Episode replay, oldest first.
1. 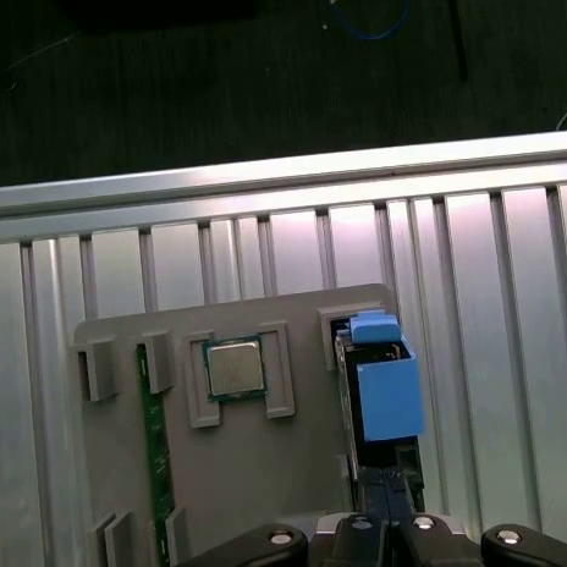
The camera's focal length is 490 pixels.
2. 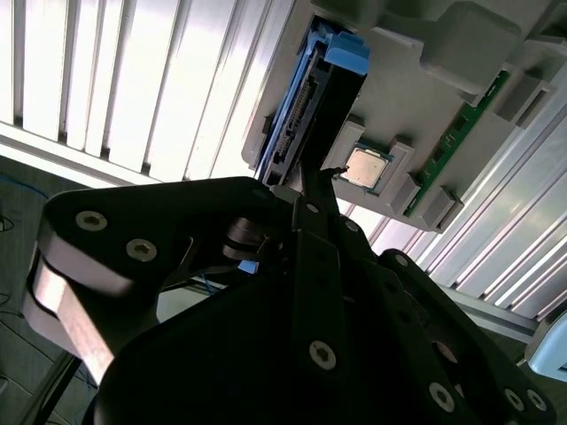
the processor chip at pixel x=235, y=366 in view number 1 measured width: 0.034 m
